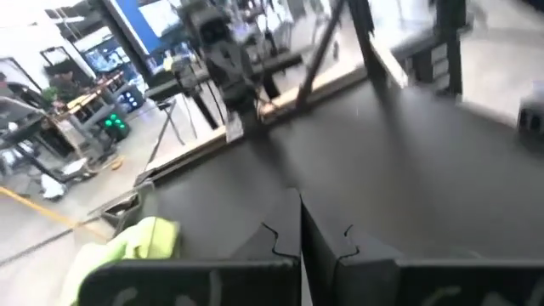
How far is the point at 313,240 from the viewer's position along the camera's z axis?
0.08 metres

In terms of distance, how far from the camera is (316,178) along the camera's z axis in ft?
1.69

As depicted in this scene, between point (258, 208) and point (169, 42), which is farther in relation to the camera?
point (169, 42)

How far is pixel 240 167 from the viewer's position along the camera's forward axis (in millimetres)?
668

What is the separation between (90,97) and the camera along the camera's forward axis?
4749 mm

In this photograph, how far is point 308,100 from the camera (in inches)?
30.79

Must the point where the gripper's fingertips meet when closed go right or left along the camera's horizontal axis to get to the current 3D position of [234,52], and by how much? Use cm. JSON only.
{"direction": "left", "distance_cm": 7.8}

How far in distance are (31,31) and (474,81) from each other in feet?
19.47

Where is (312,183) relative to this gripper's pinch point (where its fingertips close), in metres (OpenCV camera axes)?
(0.060, 0.032, 0.401)

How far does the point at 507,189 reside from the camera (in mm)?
344

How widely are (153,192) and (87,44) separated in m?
5.39

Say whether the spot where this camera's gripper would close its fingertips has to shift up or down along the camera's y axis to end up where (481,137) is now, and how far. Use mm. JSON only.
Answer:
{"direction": "up", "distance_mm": 47}

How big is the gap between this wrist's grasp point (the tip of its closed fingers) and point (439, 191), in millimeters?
354

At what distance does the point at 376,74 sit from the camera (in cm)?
74.1

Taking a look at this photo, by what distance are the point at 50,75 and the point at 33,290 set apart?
146.91 inches

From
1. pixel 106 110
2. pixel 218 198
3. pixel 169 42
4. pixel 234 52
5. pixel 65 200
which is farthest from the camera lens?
pixel 106 110

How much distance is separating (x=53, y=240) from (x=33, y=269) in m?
0.37

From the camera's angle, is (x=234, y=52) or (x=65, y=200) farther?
(x=65, y=200)

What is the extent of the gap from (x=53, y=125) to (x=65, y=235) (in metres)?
2.14

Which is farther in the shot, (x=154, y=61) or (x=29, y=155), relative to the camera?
(x=29, y=155)

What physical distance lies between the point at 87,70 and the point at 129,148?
186.1 cm

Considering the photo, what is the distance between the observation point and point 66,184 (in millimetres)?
4029

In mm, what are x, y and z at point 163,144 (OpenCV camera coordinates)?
(-1487, -141, 3691)

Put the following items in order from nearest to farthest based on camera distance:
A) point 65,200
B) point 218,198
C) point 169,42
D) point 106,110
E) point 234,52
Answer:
point 234,52 → point 218,198 → point 169,42 → point 65,200 → point 106,110

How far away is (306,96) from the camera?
30.64 inches

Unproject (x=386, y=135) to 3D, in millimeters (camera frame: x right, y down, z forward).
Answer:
(216, -38, 530)

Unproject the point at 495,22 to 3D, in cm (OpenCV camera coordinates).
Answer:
(193.6, -116.6, 238.8)
